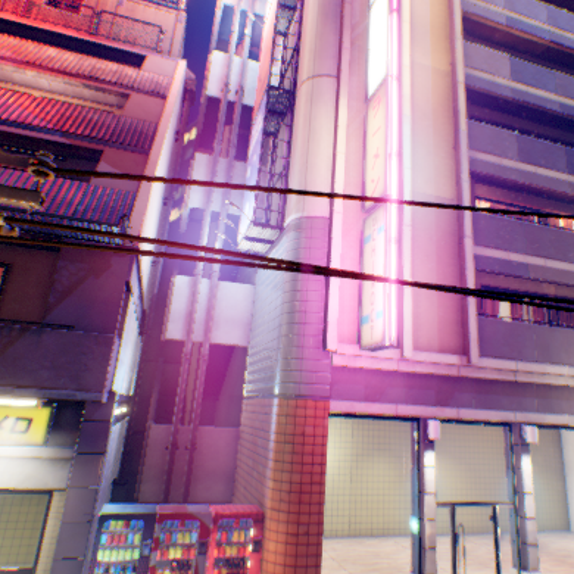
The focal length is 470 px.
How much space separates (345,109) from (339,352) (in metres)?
6.70

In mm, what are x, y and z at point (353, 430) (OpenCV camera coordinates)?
(2727, 5541, 18981)

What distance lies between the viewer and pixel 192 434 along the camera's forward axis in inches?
581

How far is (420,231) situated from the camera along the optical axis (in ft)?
42.3

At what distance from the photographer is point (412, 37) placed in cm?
1446

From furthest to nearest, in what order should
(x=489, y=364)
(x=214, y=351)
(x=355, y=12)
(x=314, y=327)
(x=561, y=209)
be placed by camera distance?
1. (x=214, y=351)
2. (x=561, y=209)
3. (x=355, y=12)
4. (x=489, y=364)
5. (x=314, y=327)

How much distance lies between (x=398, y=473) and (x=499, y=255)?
1021 centimetres

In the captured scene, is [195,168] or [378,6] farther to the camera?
[195,168]

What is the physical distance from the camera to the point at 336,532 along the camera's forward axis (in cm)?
1804

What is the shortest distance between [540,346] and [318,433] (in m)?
6.88

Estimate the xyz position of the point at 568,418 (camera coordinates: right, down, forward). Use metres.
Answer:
(7.88, 3.62, 12.86)

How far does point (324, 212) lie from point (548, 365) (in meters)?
7.58

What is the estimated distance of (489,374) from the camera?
12.4 m

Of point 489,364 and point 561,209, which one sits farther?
point 561,209

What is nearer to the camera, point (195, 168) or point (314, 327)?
point (314, 327)

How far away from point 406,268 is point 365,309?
1.88m

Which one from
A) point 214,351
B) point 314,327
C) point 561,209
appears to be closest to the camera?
point 314,327

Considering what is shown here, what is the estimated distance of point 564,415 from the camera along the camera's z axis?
12852 mm

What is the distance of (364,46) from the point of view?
13.8m

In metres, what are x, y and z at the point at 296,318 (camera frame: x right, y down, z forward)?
(0.29, 0.72, 11.71)

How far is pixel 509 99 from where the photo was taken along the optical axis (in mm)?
14853

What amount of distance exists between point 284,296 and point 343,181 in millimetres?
3407

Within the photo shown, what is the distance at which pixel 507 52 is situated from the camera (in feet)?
56.2
